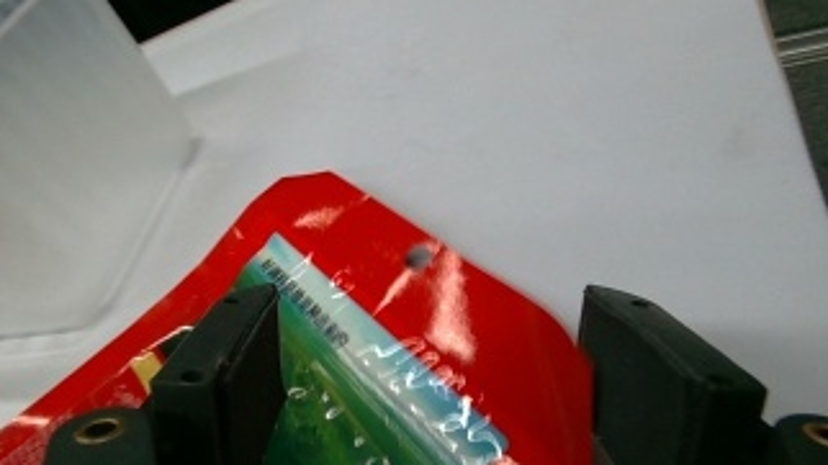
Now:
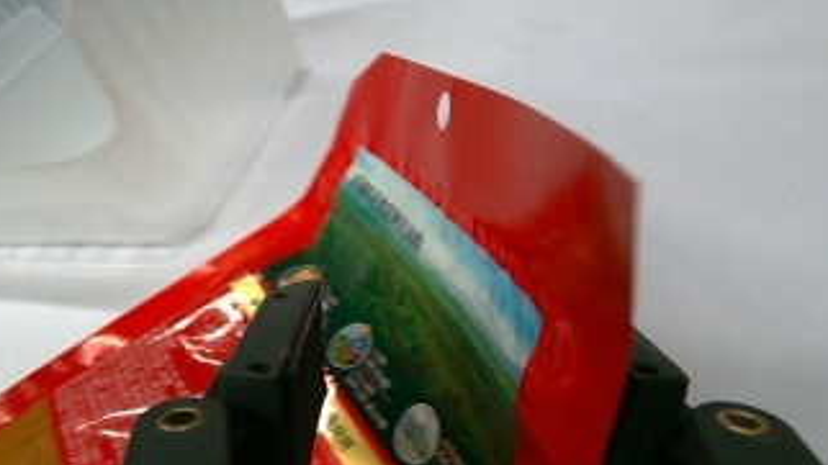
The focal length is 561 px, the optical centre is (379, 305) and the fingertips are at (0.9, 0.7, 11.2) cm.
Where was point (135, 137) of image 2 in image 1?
[16, 237]
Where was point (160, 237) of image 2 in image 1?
[69, 322]
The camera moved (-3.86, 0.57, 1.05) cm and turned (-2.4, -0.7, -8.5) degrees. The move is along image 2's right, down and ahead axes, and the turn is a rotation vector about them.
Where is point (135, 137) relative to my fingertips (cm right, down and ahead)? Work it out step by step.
In image 1: (16, 237)
Lens distortion: small
With the camera's turn undone = (16, 237) rotated by (2.4, 0.7, 8.5) degrees = (39, 161)
Shift in x = 39 - 135 = -96 px
Pixels from centre = 39 - 379 = -340 px
Depth = (focal length * move right - pixels from centre * move ahead) / shift = (561 * (-3.86) - (-340) * 1.05) / (-96) = (-2165.46 - (-357)) / (-96) = -1808.46 / (-96) = 18.8 cm
Right of the camera = (x - centre x) * depth / focal length = (135 - 379) * 18.8 / 561 = -8.2 cm
Down from the camera = (y - centre y) * depth / focal length = (137 - 305) * 18.8 / 561 = -5.6 cm
Offset = (right, down, depth) - fingertips = (-8.2, -5.6, 18.8) - (0.9, 0.7, 11.2) = (-9.1, -6.3, 7.6) cm
Between the fingers? no
